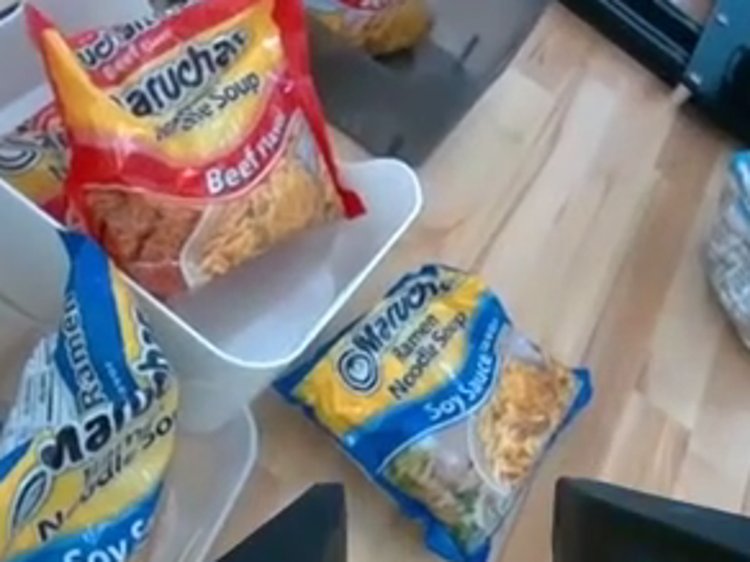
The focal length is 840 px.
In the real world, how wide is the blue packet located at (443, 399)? 0.106 meters
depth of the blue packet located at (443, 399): 0.381 meters
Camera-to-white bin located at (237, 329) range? 0.388 meters
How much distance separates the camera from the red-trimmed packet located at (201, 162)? 0.319 meters
